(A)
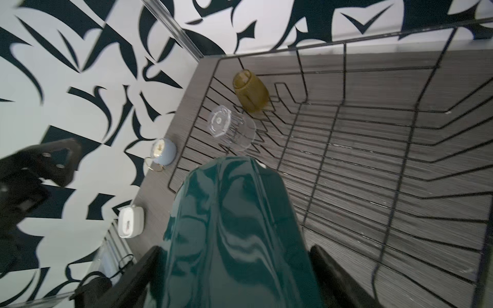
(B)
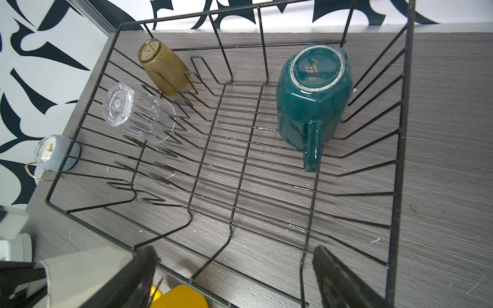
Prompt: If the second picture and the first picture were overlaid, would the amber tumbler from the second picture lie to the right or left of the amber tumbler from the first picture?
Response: left

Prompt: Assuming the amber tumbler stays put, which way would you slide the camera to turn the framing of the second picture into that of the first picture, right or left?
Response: left

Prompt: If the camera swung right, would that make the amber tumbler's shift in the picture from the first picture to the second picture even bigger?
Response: yes

